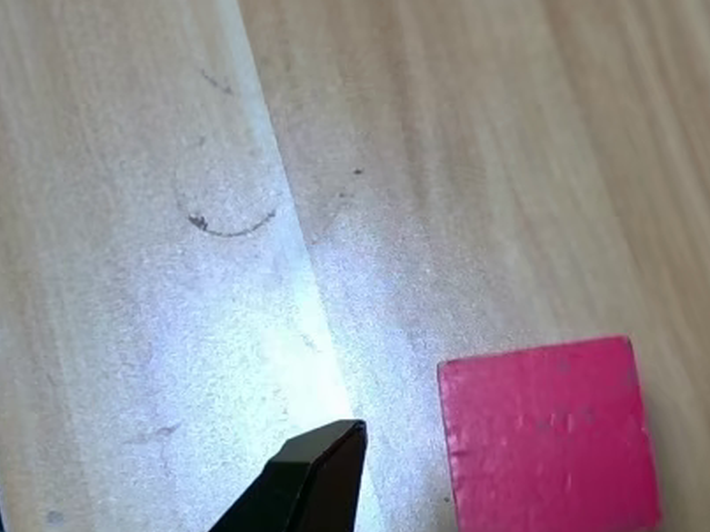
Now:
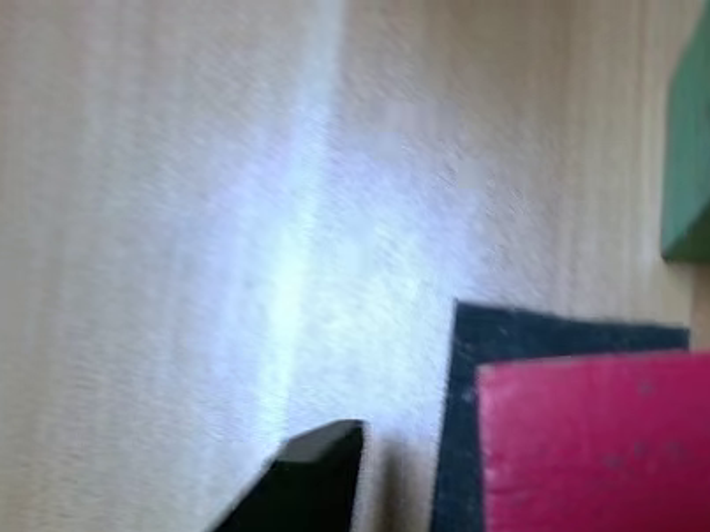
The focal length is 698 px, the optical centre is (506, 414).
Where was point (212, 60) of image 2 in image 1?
out of view
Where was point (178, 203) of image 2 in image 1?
out of view
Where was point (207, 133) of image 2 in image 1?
out of view
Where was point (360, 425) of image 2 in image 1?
on the gripper
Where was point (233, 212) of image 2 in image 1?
out of view
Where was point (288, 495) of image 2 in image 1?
on the gripper
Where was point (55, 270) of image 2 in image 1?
out of view
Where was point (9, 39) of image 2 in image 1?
out of view
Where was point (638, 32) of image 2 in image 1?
out of view
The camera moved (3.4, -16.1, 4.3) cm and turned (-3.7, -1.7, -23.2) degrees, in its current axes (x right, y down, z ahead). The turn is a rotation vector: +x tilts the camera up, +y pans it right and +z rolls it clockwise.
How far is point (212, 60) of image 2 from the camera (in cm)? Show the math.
In image 1: out of view, so can't triangulate
Depth ≈ 14.8 cm
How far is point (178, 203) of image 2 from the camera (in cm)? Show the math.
In image 1: out of view, so can't triangulate
Depth ≈ 14.5 cm
